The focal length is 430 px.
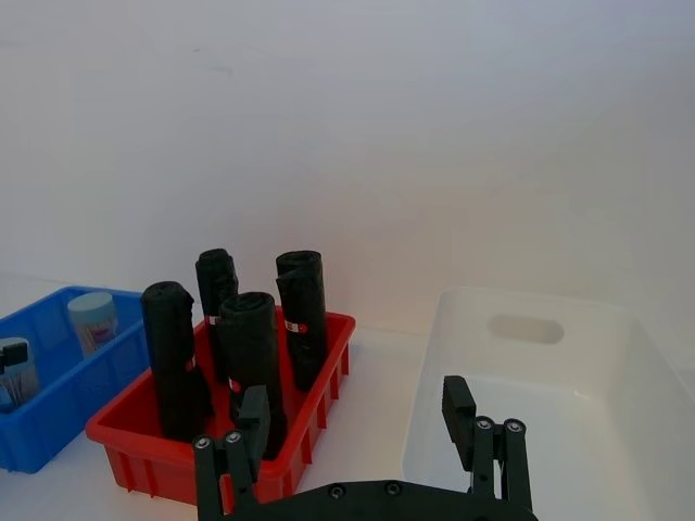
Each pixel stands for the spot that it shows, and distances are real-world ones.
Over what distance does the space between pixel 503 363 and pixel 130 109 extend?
0.599 meters

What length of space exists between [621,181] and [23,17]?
2.635 feet

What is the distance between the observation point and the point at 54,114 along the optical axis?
63.8 centimetres

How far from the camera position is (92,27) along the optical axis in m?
0.569

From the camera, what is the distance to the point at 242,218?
0.617 m

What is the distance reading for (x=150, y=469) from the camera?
13.75 inches

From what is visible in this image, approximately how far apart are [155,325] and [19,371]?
18.5cm

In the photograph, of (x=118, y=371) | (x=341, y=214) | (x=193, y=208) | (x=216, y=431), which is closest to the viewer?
(x=216, y=431)

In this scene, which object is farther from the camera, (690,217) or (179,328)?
(690,217)

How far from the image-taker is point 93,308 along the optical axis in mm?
513

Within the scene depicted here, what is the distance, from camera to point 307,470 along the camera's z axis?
1.299 ft

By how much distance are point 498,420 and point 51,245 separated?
2.523 feet

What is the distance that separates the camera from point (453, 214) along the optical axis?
53.0 centimetres

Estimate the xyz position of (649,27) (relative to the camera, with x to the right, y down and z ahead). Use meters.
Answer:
(0.291, -0.224, 0.406)

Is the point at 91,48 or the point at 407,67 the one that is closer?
the point at 407,67

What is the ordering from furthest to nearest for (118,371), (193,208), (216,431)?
1. (193,208)
2. (118,371)
3. (216,431)

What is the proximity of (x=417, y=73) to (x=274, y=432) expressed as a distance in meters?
0.406

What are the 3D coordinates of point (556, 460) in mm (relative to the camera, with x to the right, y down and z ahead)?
(195, 185, 392)

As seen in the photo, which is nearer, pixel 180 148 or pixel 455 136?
pixel 455 136

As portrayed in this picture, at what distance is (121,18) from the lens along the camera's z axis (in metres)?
0.554

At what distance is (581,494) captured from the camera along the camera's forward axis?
0.359m

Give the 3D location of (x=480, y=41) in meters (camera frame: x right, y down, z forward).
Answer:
(0.143, -0.233, 0.451)

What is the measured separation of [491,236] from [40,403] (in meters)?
0.503
